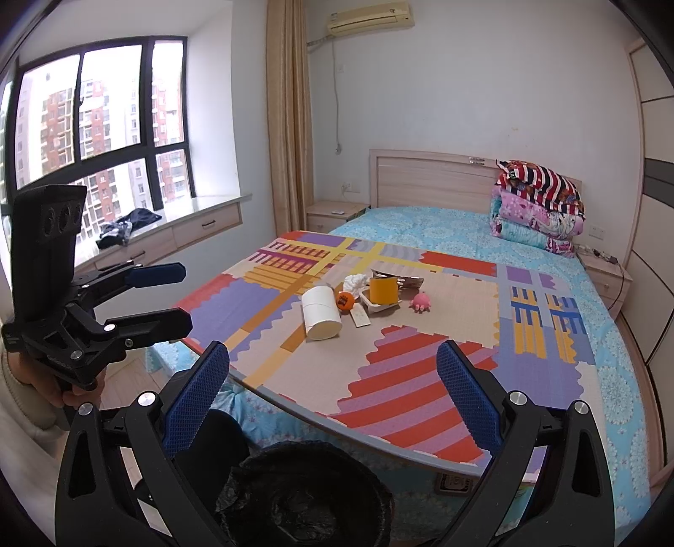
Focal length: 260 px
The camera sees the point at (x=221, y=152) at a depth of 168 centimetres.
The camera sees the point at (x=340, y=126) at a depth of 209 centimetres.
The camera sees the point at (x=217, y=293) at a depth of 51 centimetres.
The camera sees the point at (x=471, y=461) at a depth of 19 centimetres.
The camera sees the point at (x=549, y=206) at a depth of 114 centimetres.
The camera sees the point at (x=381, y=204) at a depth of 220 centimetres.
